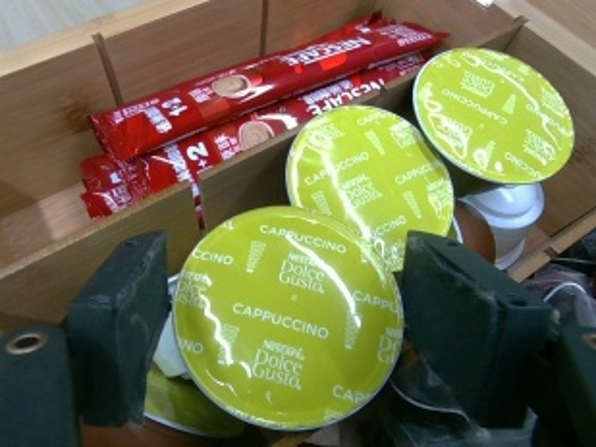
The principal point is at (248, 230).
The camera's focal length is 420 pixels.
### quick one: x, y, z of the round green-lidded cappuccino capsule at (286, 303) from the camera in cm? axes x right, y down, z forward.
(0.8, 1.4, 8.3)

